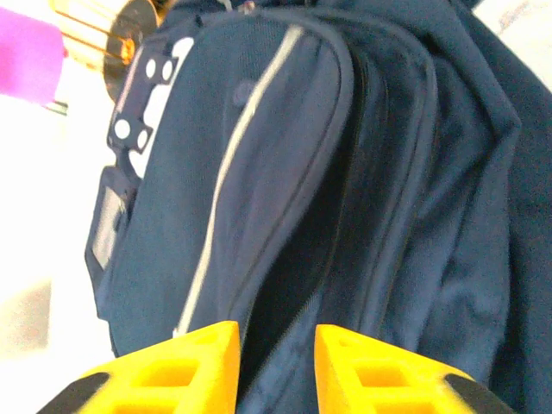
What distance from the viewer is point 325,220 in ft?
0.49

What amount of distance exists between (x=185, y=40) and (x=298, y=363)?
24.4cm

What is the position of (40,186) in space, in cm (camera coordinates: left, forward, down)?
(48.9, 69.7, -4.8)

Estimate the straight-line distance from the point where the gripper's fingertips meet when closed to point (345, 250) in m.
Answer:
0.07

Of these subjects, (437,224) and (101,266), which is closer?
(437,224)

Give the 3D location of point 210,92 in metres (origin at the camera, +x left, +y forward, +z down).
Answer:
(0.040, 0.207, -0.072)

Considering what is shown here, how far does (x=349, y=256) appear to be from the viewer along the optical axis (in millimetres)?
149

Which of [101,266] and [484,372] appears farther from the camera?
[101,266]

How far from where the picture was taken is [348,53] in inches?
5.49

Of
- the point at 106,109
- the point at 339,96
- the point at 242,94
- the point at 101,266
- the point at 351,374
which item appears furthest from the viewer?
the point at 106,109

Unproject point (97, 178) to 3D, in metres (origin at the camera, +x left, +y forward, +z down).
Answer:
(0.299, 0.564, -0.053)

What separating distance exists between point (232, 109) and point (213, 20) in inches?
3.42

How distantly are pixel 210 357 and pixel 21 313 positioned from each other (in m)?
0.76

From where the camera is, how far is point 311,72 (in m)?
0.15

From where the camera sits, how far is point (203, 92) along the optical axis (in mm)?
211

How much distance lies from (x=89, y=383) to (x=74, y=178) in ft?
2.19

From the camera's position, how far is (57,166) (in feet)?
2.39

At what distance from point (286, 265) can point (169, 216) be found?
4.09 inches

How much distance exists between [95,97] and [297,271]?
622 millimetres

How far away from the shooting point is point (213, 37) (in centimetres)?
21.0

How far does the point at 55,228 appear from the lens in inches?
25.72

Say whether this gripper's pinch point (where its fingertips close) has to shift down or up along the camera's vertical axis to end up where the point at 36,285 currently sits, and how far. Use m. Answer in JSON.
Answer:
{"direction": "down", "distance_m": 0.114}

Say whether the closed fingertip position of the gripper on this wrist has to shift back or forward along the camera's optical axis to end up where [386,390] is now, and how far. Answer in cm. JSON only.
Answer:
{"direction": "back", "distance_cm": 3.4}

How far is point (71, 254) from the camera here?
591mm

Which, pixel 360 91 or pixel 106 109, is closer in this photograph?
pixel 360 91

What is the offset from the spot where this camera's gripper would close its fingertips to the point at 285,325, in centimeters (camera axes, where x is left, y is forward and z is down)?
(-0.4, 6.5, 1.8)

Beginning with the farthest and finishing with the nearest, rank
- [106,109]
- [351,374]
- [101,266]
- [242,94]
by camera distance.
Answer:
[106,109]
[101,266]
[242,94]
[351,374]
